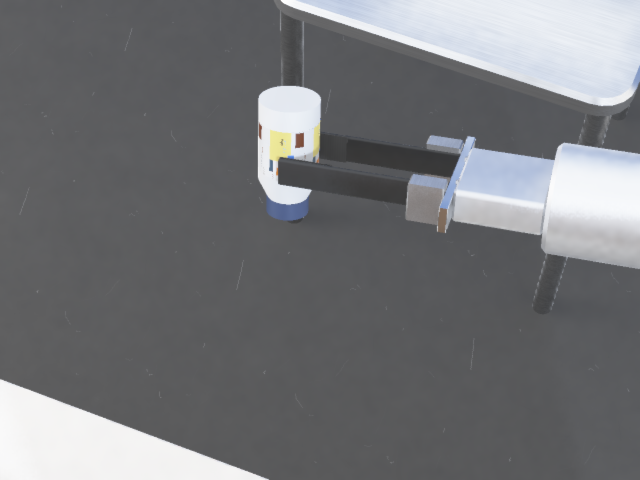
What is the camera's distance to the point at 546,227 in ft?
2.71

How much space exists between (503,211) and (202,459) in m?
0.33

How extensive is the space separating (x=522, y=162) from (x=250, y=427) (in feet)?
2.94

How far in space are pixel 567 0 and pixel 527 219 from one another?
72.5cm

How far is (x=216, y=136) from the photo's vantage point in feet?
6.42

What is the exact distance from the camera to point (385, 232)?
1.86 metres

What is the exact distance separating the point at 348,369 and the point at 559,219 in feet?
3.08

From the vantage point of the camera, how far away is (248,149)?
1944 millimetres

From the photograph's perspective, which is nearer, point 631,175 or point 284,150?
point 631,175

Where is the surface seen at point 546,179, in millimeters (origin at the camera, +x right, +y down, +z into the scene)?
(151, -40, 853)

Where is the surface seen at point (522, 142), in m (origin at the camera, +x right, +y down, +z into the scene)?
(0.309, -0.149, 1.956)

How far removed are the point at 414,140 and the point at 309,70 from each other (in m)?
0.21

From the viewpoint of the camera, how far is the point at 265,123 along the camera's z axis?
34.11 inches

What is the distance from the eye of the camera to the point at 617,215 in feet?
2.66

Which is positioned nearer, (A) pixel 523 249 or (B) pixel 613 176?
(B) pixel 613 176

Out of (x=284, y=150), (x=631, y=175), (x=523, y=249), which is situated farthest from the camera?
(x=523, y=249)

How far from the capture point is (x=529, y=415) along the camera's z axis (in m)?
1.70

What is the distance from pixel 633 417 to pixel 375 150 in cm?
93.3

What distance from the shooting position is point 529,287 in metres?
1.81

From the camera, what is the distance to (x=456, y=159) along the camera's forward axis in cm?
88.6

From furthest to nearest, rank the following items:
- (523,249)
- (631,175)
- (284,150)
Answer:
(523,249)
(284,150)
(631,175)

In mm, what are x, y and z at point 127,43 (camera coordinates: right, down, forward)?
(-310, -316, 2062)

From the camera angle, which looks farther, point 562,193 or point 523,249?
point 523,249
